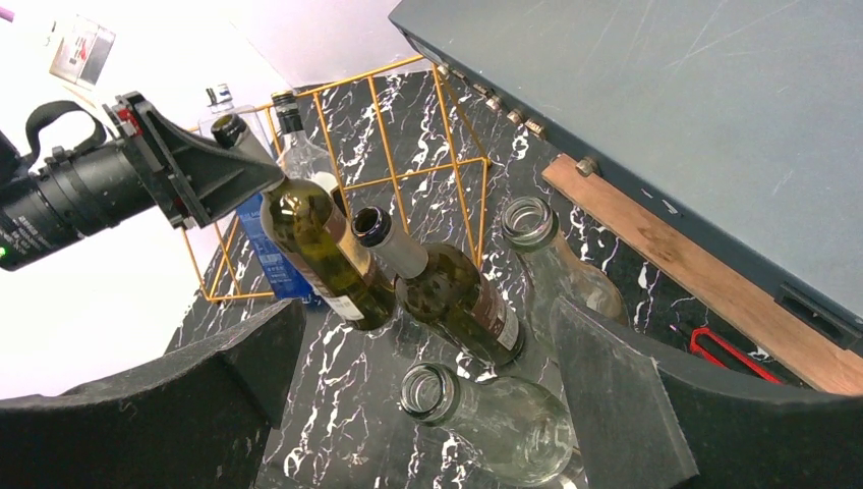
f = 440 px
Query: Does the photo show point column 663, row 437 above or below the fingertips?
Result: below
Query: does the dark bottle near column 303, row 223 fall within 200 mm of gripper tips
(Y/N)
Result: N
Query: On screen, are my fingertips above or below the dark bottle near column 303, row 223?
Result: below
